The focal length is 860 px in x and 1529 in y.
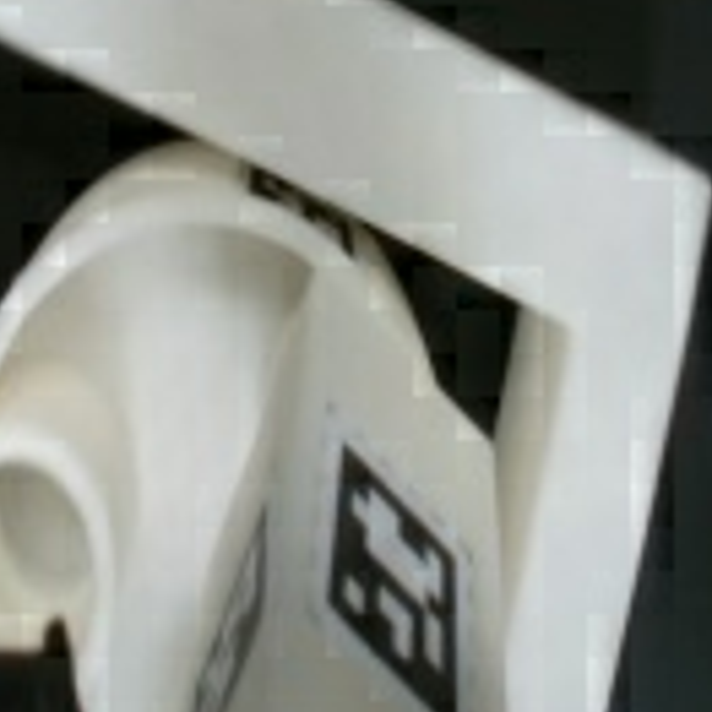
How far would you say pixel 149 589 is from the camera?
17.8 centimetres

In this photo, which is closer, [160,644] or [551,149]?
[551,149]

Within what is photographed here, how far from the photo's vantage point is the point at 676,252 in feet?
0.493

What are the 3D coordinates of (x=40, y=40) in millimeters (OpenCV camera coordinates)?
(-50, -28, 136)

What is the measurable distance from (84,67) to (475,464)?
0.240 ft

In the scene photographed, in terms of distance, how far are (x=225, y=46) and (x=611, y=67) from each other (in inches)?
3.17

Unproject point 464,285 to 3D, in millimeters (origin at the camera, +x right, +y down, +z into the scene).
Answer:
(23, -8, 177)

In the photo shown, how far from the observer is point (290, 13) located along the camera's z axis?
0.139 meters

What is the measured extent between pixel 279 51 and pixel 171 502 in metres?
0.062

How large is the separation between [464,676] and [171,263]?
7.8 centimetres

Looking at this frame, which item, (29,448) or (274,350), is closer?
(29,448)

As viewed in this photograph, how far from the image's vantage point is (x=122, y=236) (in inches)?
5.69

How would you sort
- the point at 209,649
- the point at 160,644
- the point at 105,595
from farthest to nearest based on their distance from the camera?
1. the point at 160,644
2. the point at 105,595
3. the point at 209,649

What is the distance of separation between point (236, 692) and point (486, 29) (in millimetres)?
96

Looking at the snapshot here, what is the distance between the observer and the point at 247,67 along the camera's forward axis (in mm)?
140

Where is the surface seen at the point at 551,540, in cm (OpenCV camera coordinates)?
(3.6, 1.9, 15.7)

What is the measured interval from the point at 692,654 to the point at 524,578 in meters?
0.059

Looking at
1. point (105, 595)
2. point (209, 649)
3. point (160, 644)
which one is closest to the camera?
point (209, 649)

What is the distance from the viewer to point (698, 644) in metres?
0.194

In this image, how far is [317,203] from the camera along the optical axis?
151 millimetres

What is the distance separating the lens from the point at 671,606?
0.192m

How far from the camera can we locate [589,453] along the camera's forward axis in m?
0.155

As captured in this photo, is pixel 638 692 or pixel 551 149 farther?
pixel 638 692
